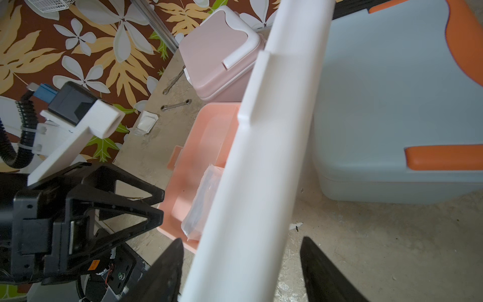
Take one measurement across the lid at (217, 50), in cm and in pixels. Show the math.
Real span ≈ 14.6 cm
Edges: (189, 76), (247, 24)
Span in the image = √((247 - 189)² + (76 - 24)²) = 78 px
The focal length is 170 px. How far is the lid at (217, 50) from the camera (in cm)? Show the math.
Depth = focal length · real span / span in the image = 170 · 14.6 / 78 = 31.8 cm
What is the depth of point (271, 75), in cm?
6.9
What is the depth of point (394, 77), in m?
0.172
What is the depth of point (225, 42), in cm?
33.5
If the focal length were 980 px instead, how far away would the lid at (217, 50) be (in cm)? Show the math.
Depth = focal length · real span / span in the image = 980 · 14.6 / 78 = 183.4 cm
